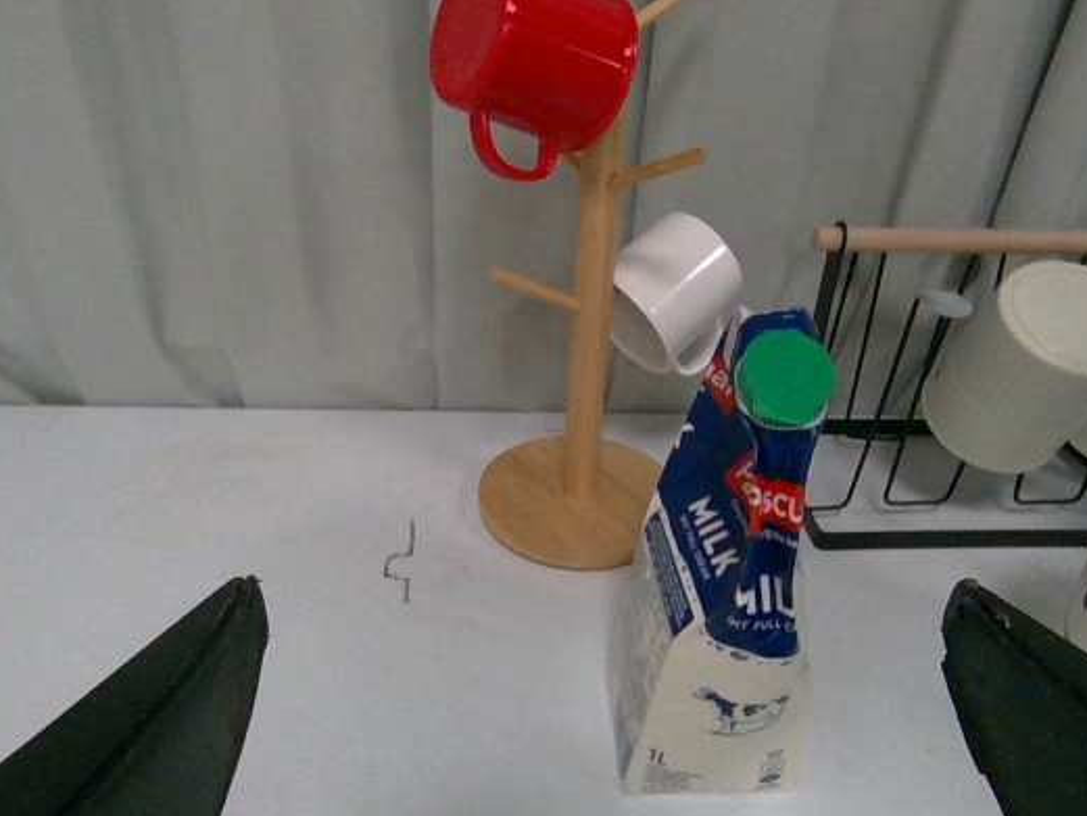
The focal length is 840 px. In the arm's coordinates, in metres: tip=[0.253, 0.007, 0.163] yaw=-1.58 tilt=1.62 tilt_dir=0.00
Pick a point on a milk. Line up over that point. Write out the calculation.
Milk: at (733, 587)
Spot straight below the gripper: below the image
Gap right in the image ≈ 0.071 m
Gap up in the image ≈ 0.145 m
Image right, in the arm's axes = (cos(yaw), sin(yaw)) = (cos(-1.58), sin(-1.58)) = (-0.009, -1.000)
Image up, in the arm's axes = (-sin(yaw), cos(yaw)) = (1.000, -0.009)
Move = gap right × image right + gap up × image up = 0.071 × (-0.009, -1.000) + 0.145 × (1.000, -0.009) = (0.144, -0.072) m
Goal = tip + move = (0.253, 0.007) + (0.144, -0.072) = (0.397, -0.065) m
Length of the move = √(0.144² + (-0.072)²) = 0.161 m
Already lined up (within 0.02 m)? 0.161 ≥ 0.02, so no
